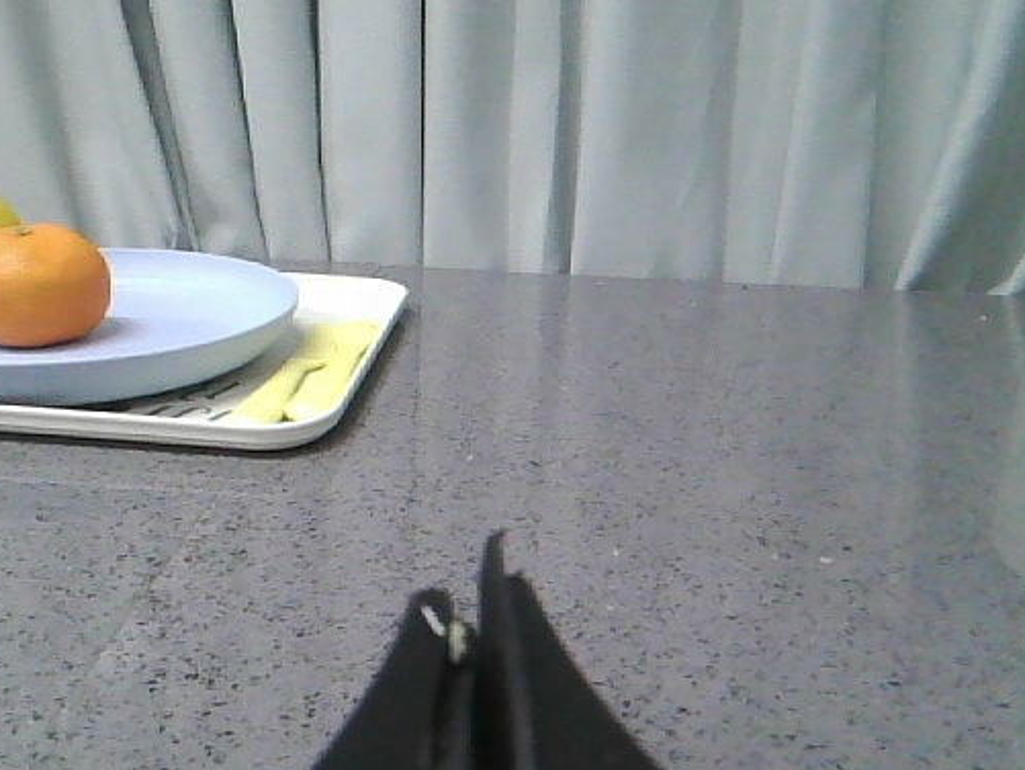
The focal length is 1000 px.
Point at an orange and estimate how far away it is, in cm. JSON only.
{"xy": [31, 281], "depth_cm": 49.7}
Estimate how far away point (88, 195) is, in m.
0.789
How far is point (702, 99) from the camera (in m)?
0.713
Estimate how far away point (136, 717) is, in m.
0.271
